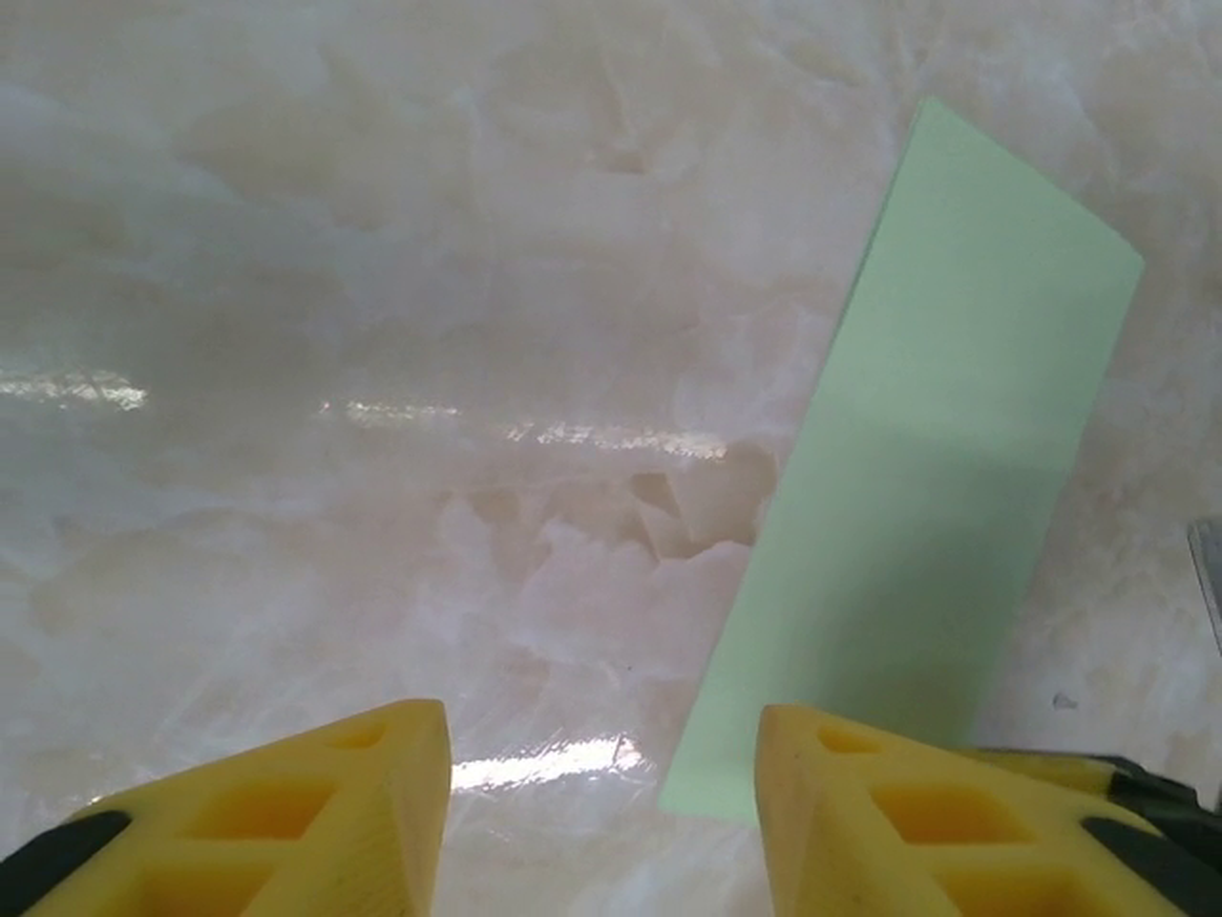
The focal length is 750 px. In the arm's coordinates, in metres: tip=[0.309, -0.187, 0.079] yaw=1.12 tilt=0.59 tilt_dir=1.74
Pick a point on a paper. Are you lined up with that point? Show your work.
Paper: at (898, 553)
Where the gripper would land: (445, 596)
Error right in the image ≈ 0.126 m
Error up in the image ≈ -0.005 m, after correcting for the viewing angle (in raw pixels, the point is above the landing spot)
Image right, in the arm's axes = (cos(yaw), sin(yaw)) = (cos(1.12), sin(1.12)) = (0.436, 0.900)
Image up, in the arm's axes = (-sin(yaw), cos(yaw)) = (-0.900, 0.436)
Move = error right × image right + error up × image up = 0.126 × (0.436, 0.900) + (-0.005) × (-0.900, 0.436) = (0.059, 0.111) m
New position = tip + move = (0.309, -0.187) + (0.059, 0.111) = (0.368, -0.076) m
Length of the move = √(0.059² + 0.111²) = 0.126 m
Lined up (within 0.02 m)? 0.126 ≥ 0.02, so no
